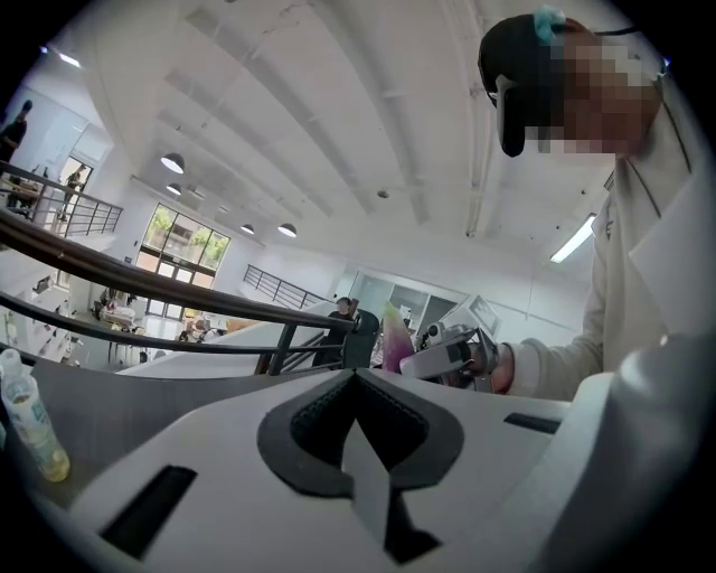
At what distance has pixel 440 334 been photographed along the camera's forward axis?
22.8 centimetres

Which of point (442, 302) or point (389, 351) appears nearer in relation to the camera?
point (389, 351)

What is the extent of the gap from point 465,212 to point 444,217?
541 mm

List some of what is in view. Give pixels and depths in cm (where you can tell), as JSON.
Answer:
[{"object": "eggplant", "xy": [395, 335], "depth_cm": 19.6}, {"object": "bottle", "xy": [27, 421]}]

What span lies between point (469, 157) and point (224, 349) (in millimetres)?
2765

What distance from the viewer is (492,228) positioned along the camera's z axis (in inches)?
98.15

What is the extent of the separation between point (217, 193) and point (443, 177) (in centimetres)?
610.6

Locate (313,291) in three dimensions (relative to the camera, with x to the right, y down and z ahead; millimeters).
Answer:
(-1101, 167, 4534)

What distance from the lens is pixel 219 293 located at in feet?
1.689

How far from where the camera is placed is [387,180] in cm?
280.7

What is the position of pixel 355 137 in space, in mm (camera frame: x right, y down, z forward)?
(17, -2320, 2136)

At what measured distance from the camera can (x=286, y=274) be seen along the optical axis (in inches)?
202.03

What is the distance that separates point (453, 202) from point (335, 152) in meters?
2.297

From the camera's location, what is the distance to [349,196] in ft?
11.915

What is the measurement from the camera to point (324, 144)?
95.41 inches

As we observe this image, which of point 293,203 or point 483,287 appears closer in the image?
point 483,287

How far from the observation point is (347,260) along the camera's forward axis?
422.9cm

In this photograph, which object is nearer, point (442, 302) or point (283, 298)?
point (442, 302)
